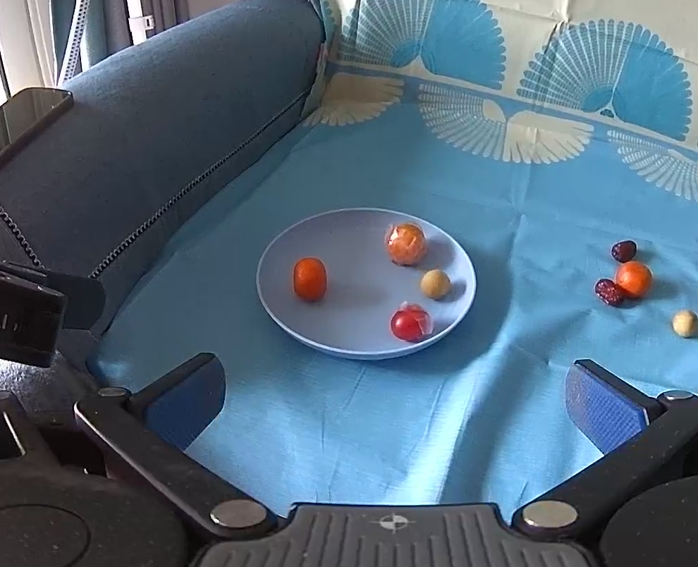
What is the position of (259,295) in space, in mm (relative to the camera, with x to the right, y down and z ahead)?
(-73, 10, 432)

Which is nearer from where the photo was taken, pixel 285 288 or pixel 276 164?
pixel 285 288

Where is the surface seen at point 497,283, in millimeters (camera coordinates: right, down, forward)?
(137, 1, 475)

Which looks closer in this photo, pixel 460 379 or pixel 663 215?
pixel 460 379

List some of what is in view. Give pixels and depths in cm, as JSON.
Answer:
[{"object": "pale plate", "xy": [288, 307], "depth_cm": 44.5}, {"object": "blue cloth", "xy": [541, 399], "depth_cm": 37.7}]

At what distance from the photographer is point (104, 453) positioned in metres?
0.078

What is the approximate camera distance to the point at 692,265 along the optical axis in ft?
1.564

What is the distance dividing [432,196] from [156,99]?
320mm

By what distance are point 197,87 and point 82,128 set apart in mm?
157

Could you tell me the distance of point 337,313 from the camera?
0.446 m

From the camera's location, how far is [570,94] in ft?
2.216

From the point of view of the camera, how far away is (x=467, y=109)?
720 millimetres

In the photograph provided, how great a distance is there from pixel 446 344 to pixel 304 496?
0.168 meters

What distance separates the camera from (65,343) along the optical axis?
0.364 meters

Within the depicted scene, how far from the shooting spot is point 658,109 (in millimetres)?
636

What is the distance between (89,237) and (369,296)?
250 millimetres

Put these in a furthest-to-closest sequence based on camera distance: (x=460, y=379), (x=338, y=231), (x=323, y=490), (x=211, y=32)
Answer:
(x=211, y=32) → (x=338, y=231) → (x=460, y=379) → (x=323, y=490)

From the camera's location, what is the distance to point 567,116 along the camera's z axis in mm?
691
